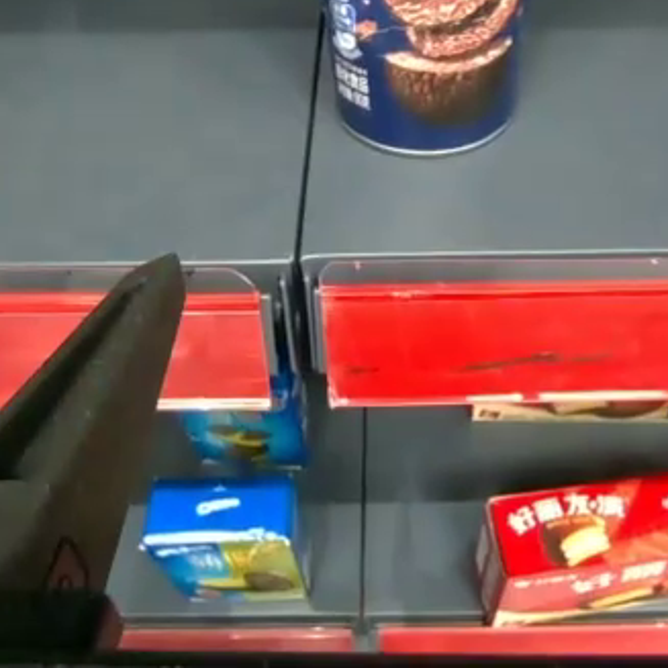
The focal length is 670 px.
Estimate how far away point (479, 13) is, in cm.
20.8
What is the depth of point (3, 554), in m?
0.065
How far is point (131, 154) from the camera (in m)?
0.247
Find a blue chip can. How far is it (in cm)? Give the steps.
Position in the image: (427, 25)
Endpoints: (331, 43), (515, 43)
Size in the image = 515 - 331 = 184 px
Physical size ≈ 6.2 cm
Depth = focal length · physical size / size in the image = 670 · 6.2 / 184 = 22.6 cm
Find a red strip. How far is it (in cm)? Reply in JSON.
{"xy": [605, 331], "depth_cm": 21.1}
